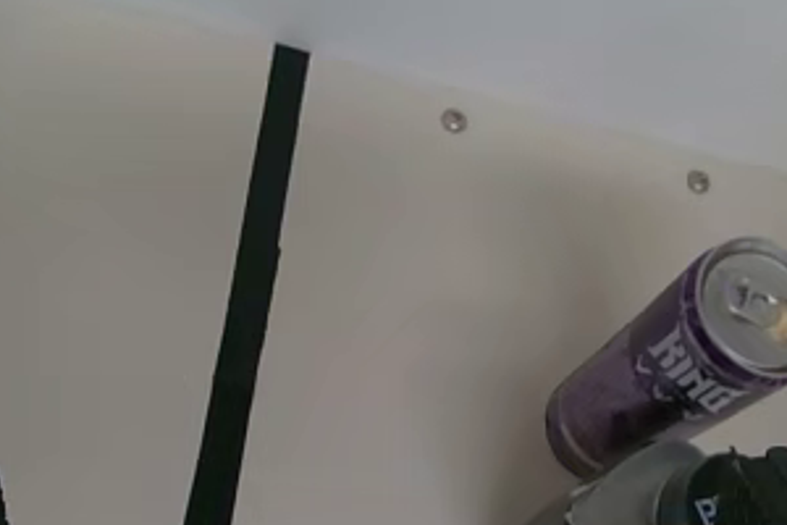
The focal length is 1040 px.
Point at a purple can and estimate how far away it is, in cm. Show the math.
Position in the image: (741, 324)
Edge pixels: (652, 302), (715, 420)
Apparent size = sqrt((715 - 652)^2 + (420 - 302)^2) = 134 px
Physical size: about 5.1 cm
Distance = focal length * physical size / apparent size = 1040 * 5.1 / 134 = 39.6 cm
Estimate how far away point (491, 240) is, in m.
0.524
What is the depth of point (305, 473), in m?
0.463
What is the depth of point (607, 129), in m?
0.564
